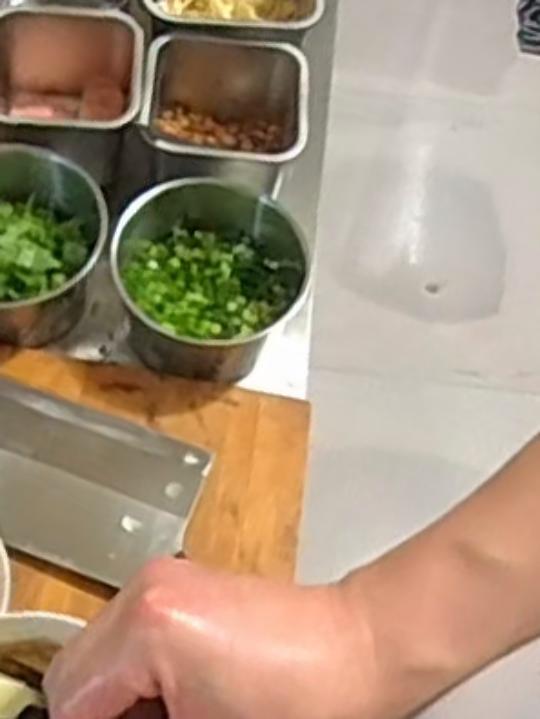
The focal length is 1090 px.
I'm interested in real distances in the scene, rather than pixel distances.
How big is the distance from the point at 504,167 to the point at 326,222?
1.214 feet

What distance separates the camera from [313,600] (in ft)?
1.404

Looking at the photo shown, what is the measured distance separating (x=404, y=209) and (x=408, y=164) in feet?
0.301

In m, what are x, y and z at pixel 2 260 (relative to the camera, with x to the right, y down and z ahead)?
(-0.184, -0.068, 0.737)

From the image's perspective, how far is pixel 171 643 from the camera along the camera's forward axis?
39.8 cm

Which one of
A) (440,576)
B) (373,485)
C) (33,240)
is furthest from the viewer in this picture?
(373,485)

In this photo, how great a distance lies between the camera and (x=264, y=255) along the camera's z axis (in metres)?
0.812

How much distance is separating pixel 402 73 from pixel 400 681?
6.171 feet

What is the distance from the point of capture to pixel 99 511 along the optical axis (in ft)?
2.239

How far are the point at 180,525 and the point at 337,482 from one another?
107.0 centimetres

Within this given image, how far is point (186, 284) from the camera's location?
77.4 centimetres

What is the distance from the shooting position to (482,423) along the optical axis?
179.9 cm

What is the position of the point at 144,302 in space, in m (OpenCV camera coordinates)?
(-0.087, -0.040, 0.750)

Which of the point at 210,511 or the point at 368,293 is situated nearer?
the point at 210,511

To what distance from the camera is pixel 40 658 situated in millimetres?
527

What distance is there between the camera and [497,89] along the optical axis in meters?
2.182

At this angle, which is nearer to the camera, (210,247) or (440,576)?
(440,576)

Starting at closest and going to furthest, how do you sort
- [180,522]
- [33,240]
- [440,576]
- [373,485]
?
[440,576]
[180,522]
[33,240]
[373,485]

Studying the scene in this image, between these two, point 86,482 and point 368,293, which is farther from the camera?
point 368,293

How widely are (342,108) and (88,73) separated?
133.9cm

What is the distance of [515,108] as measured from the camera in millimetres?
2160

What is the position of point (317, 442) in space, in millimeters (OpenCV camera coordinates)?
(72, 126, 1735)

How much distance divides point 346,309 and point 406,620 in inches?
55.81
